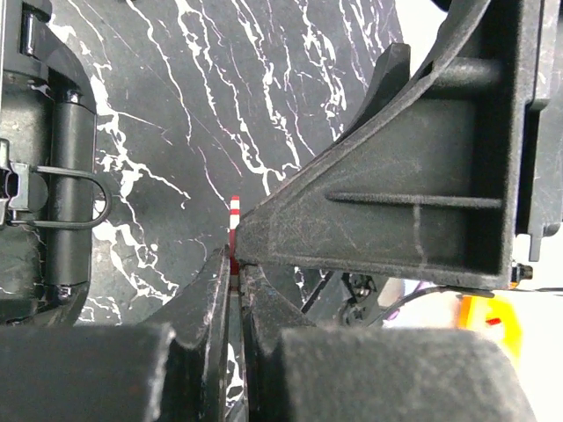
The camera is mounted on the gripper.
In camera coordinates, the spot at pixel (441, 125) has a depth of 124 mm.
Weighing the spot at pixel (370, 95) against the spot at pixel (434, 226) for camera distance, the nearer is the spot at pixel (434, 226).
Between the spot at pixel (496, 167) and the spot at pixel (68, 251), the lens is nearest to the spot at pixel (496, 167).
The spot at pixel (437, 64) appears at a camera distance of 116 mm.
